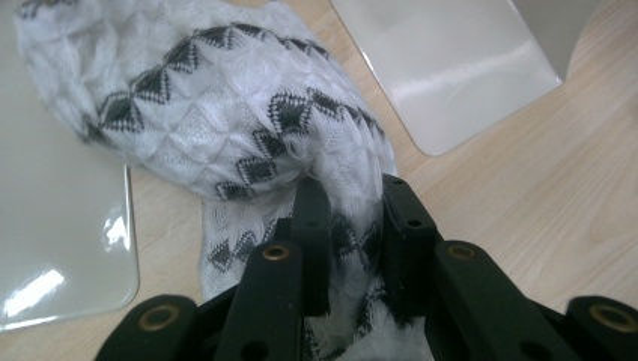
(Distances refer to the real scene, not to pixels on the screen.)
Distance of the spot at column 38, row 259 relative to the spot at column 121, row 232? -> Roughly 2.9 cm
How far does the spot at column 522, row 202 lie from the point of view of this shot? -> Roughly 15.1 cm
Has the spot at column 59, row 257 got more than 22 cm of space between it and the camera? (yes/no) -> No
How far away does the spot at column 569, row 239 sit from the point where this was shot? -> Roughly 15.1 cm
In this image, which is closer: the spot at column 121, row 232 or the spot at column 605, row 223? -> The spot at column 121, row 232
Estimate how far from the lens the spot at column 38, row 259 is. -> Roughly 11.9 cm
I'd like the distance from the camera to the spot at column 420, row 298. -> Roughly 8.0 cm
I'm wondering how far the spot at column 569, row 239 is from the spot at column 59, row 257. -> Roughly 21.6 cm
